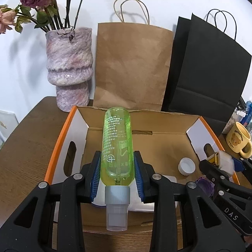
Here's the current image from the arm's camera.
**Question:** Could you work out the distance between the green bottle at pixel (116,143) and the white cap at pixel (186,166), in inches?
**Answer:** 7.5in

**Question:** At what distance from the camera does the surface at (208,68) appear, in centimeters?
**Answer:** 21.7cm

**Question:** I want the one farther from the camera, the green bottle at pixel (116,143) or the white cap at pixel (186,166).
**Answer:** the white cap

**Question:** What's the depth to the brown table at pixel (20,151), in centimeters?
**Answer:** 19.3cm

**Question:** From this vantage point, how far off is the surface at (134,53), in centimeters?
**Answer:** 25.6cm

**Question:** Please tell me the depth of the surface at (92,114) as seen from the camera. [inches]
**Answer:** 10.0in

